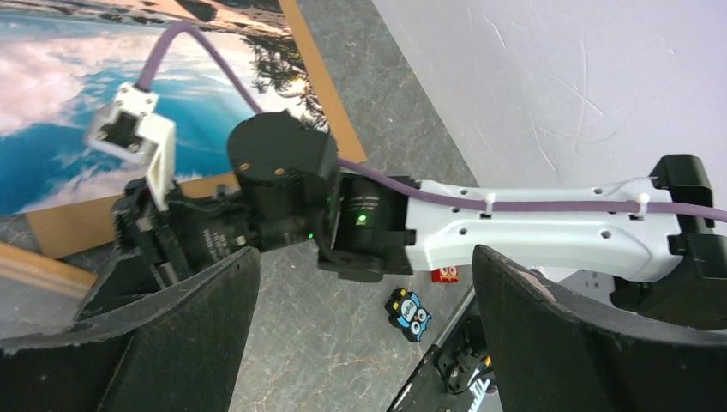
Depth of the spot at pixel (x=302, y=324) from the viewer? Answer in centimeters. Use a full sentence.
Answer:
In this image, the depth of the spot at pixel (x=302, y=324) is roughly 44 centimeters.
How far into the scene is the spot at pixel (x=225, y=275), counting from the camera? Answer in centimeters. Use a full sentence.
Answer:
The spot at pixel (x=225, y=275) has a depth from the camera of 11 centimeters.
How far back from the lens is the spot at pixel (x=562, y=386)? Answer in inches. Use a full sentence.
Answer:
The distance from the camera to the spot at pixel (x=562, y=386) is 3 inches.
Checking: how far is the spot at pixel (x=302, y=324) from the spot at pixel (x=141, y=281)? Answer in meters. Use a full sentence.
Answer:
The vector from the spot at pixel (x=302, y=324) to the spot at pixel (x=141, y=281) has a length of 0.21 meters.
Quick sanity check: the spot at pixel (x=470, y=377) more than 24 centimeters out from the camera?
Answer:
yes
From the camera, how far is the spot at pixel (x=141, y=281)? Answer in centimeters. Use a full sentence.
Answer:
The spot at pixel (x=141, y=281) is at a depth of 27 centimeters.
